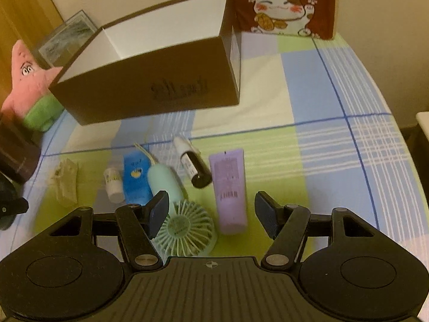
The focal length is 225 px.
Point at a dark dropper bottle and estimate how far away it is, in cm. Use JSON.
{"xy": [194, 166], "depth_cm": 26.6}
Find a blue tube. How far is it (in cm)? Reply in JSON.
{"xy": [136, 177], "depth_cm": 29.6}
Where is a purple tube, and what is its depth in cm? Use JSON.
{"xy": [231, 190], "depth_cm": 23.3}
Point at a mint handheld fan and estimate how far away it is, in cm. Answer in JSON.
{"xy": [182, 222], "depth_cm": 21.2}
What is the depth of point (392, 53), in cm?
57.8
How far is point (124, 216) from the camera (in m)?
0.08
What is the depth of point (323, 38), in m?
0.38
